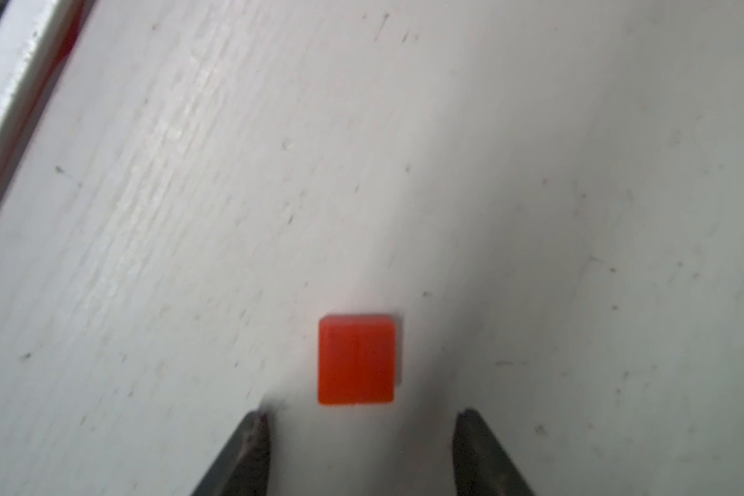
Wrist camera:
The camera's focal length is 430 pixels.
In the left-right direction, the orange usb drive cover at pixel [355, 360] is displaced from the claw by 0.2 centimetres to the left.
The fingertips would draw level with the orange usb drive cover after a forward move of 0.8 centimetres.
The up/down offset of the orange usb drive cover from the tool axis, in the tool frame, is 1.3 centimetres up.
